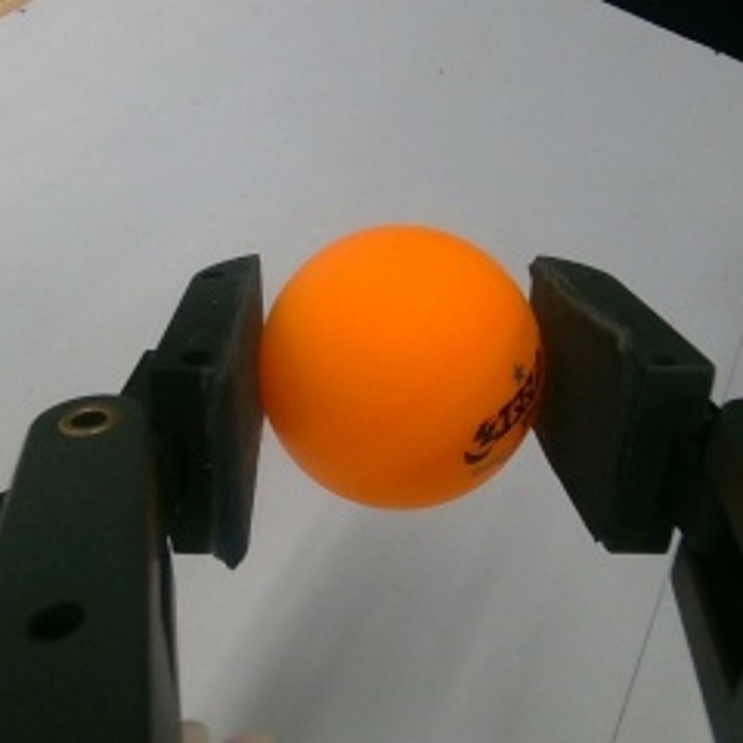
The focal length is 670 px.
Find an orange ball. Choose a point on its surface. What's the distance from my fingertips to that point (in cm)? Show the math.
Where the fingertips would meet: at (382, 342), depth ≈ 10.8 cm
Orange ball: at (397, 366), depth ≈ 7.8 cm
Ahead = object depth − fingertip depth = 7.8 − 10.8 = -3.0 cm
Right of the fingertips ≈ 0.1 cm
Down from the fingertips ≈ 0.4 cm
Straight-line distance = √(ahead² + right² + down²) = √((-3.0)² + 0.1² + 0.4²) = 3.0 cm
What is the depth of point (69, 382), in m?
0.183
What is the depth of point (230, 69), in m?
0.268
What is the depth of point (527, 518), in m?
0.181
